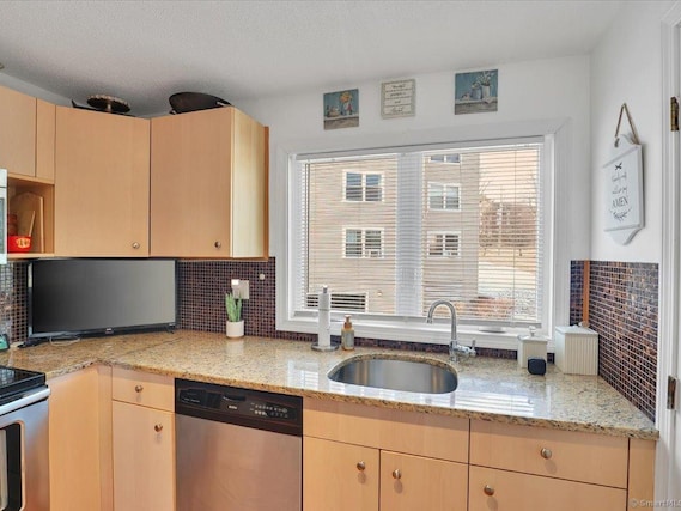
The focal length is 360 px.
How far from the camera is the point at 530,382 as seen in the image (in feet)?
4.77

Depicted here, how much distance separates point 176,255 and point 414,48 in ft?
5.32

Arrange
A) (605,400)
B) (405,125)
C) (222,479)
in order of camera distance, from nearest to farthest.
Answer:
1. (605,400)
2. (222,479)
3. (405,125)

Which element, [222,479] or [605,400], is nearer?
[605,400]

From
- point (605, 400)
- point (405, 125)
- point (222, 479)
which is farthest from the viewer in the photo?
point (405, 125)

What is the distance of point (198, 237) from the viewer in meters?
1.98

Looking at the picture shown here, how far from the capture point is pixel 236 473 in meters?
1.53

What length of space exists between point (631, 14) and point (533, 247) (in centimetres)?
97

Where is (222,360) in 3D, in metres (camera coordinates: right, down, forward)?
(-0.56, 0.50, 1.75)

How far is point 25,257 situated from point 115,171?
0.60 meters

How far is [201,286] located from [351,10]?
1803mm

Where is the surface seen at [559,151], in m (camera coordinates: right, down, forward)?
(1.05, -0.50, 1.68)

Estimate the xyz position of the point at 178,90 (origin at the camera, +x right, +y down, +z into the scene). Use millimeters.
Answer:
(-937, -963, 2140)

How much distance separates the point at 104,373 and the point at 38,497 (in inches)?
19.6

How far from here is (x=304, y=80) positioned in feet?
6.51

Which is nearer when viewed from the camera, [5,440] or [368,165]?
[5,440]

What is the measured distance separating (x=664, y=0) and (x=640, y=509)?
5.01 ft

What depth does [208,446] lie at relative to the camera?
1.57 meters

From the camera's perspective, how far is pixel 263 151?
7.24 feet

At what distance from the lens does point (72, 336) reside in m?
2.11

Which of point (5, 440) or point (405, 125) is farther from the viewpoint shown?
point (405, 125)

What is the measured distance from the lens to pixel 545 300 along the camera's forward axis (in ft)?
5.74

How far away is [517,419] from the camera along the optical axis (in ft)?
3.73
